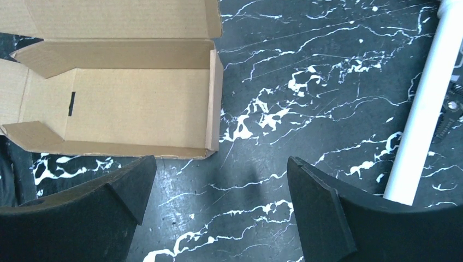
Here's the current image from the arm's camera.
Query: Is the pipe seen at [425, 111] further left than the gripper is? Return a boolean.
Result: false
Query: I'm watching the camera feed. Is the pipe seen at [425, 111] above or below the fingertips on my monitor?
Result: above
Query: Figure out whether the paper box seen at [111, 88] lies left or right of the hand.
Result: left
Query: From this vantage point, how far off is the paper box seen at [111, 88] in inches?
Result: 11.0 in
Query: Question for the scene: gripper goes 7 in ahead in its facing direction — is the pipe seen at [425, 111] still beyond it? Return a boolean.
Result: false
